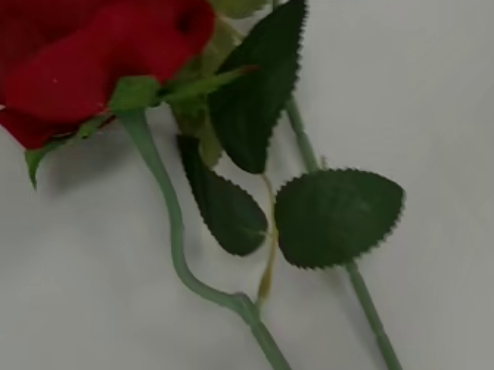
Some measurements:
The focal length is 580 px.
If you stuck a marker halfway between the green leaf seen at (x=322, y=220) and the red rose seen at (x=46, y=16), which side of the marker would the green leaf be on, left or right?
right
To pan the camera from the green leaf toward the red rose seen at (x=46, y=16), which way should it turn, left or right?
left
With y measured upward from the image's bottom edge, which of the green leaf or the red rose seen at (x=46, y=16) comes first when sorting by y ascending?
the green leaf
